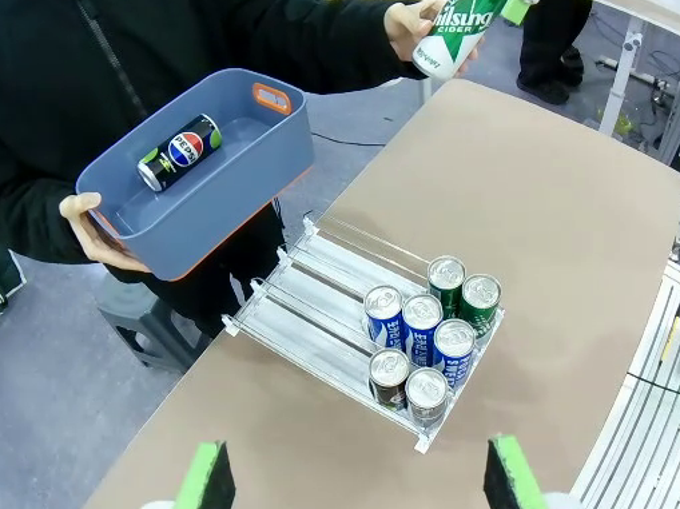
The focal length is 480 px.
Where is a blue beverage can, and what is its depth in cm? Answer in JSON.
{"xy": [382, 302], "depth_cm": 61.8}
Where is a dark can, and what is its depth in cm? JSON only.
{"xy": [175, 155], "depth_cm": 58.2}
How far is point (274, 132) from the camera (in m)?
0.510
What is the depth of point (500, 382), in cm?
68.9
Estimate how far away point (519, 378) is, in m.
0.688
